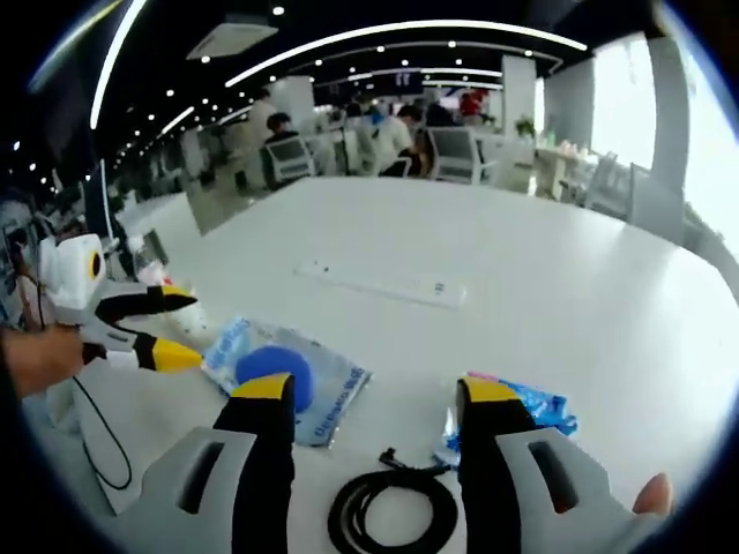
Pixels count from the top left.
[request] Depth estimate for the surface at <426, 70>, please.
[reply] 397.2 cm
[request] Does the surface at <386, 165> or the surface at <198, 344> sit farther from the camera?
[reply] The surface at <386, 165>
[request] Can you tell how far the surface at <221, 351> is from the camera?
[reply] 27.1 cm
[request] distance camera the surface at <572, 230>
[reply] 50.0 cm
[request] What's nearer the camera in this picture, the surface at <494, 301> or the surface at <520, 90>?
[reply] The surface at <494, 301>
